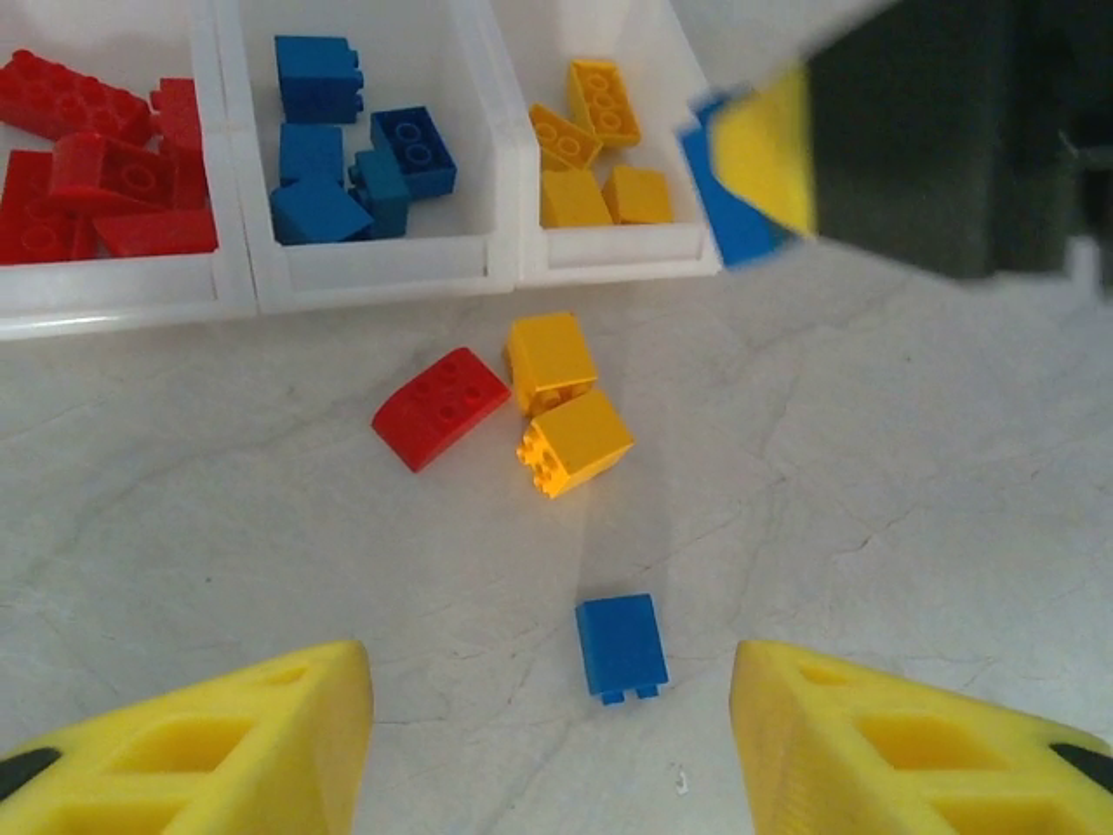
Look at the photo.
After rotating the image a quarter turn to the right, would the loose blue brick at pixel 623,647 sit above or below the loose red brick at pixel 440,409?

below

If this image had been mistakenly mirrored left-to-right, on which side of the loose blue brick at pixel 623,647 would the loose red brick at pixel 440,409 appear, right or left?

right

